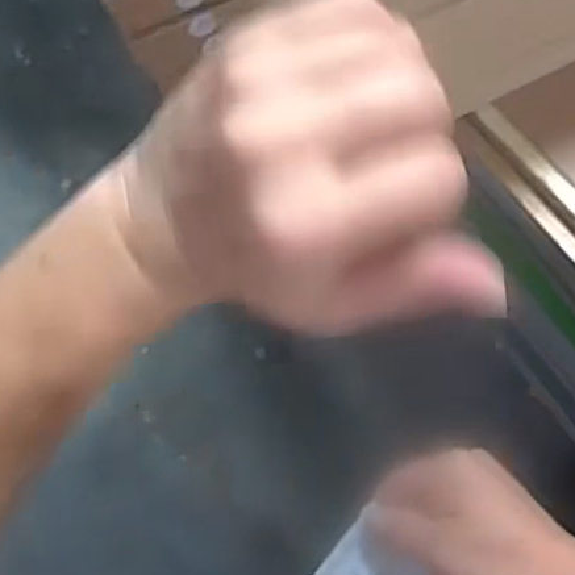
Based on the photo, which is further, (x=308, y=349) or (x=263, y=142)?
(x=308, y=349)

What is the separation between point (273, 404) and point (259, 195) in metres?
1.174

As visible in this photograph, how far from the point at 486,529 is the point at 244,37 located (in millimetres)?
248

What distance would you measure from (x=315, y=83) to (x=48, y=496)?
1.170m

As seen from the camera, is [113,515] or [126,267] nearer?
[126,267]

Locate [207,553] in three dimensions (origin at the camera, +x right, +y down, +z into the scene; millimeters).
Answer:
(-112, 389, 1283)

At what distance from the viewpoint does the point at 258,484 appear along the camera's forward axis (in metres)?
1.329

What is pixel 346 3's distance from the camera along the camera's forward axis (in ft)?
0.788

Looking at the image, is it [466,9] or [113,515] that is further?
[113,515]

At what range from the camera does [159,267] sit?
273mm

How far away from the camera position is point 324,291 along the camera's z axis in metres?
0.249

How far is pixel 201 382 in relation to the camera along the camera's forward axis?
139.5 centimetres

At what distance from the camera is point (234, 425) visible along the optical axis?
4.492ft

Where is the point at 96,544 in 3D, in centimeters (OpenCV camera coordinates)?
(-26.6, 36.5, 127.0)

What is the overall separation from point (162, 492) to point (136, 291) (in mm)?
1100

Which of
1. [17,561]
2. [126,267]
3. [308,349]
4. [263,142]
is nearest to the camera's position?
[263,142]

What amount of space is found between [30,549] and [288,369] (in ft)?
1.458

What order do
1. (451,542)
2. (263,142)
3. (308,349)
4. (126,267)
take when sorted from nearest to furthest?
(263,142) < (126,267) < (451,542) < (308,349)

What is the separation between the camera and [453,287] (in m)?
0.236

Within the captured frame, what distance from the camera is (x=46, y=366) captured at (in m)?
0.283

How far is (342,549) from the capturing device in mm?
446

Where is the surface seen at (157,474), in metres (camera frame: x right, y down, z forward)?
(-0.192, 0.283, 1.336)

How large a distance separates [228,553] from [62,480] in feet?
0.873
